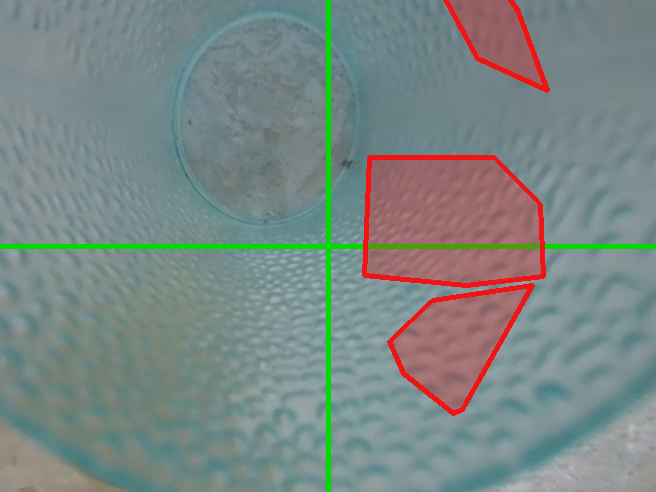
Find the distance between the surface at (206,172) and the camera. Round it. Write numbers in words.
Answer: Six inches.
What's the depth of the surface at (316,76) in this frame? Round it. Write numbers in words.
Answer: Six inches.
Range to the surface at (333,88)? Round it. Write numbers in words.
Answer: Six inches.
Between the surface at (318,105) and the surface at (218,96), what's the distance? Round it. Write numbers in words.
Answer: One inch.
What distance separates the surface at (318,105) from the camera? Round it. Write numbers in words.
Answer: Six inches.
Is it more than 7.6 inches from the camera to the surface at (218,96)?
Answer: No.
